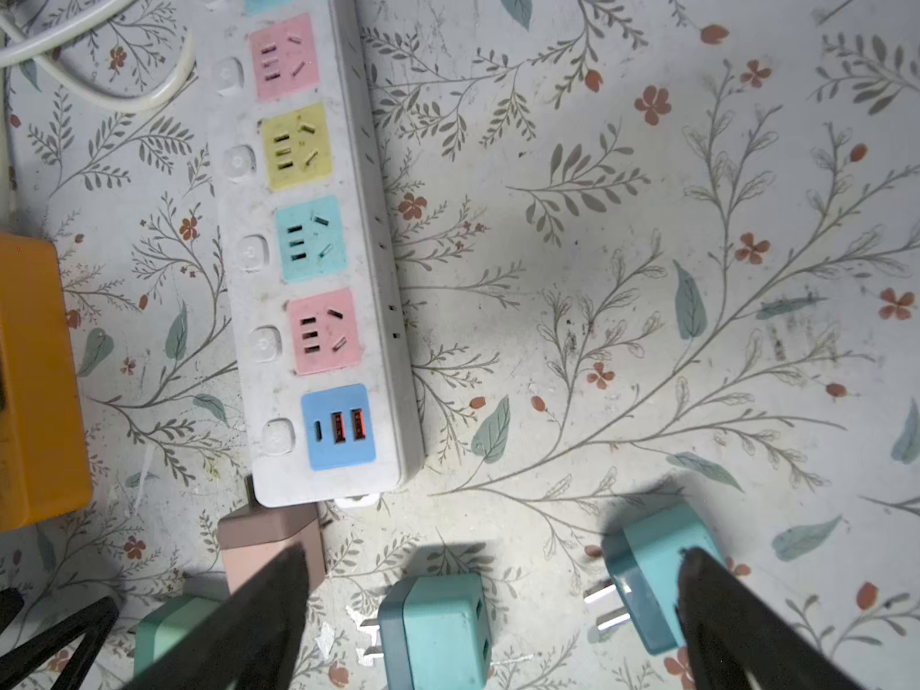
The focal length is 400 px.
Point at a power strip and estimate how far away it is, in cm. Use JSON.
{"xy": [317, 262], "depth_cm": 18.5}
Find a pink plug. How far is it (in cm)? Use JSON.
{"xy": [269, 539], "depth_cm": 19.1}
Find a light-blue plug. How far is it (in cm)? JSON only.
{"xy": [646, 573], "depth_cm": 16.1}
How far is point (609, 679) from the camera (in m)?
0.190
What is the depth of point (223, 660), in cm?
6.3
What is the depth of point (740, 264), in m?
0.182
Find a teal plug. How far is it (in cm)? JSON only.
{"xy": [436, 633], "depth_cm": 17.7}
